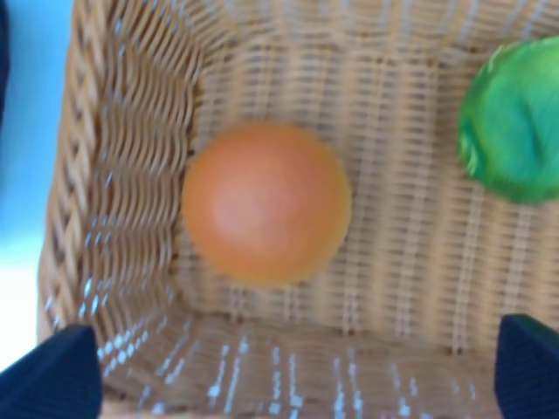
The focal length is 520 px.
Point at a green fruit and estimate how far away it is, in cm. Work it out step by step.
Location: (514, 122)
Edge pixels: (508, 45), (508, 199)
Apparent span = 199 - 45 = 154 px
Real span ≈ 5.6 cm
Depth = focal length × real span / apparent span = 520 × 5.6 / 154 = 18.9 cm
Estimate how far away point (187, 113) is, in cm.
23.3
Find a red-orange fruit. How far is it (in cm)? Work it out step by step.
Location: (266, 202)
Edge pixels: (214, 269), (317, 139)
Apparent span = √((317 - 214)² + (269 - 139)²) = 166 px
Real span ≈ 6.3 cm
Depth = focal length × real span / apparent span = 520 × 6.3 / 166 = 19.7 cm
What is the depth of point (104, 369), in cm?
18.5
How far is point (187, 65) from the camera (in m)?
0.23
